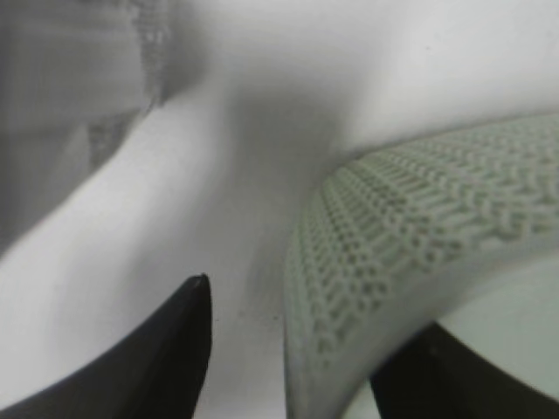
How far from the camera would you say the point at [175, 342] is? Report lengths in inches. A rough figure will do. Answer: 3 inches
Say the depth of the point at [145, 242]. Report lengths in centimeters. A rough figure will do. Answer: 15 centimeters
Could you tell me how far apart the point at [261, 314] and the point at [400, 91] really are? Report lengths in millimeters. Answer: 95 millimeters
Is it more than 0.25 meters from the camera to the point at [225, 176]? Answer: no
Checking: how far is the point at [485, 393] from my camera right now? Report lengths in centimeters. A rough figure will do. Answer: 7 centimeters
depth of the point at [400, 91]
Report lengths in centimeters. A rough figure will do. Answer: 14 centimeters
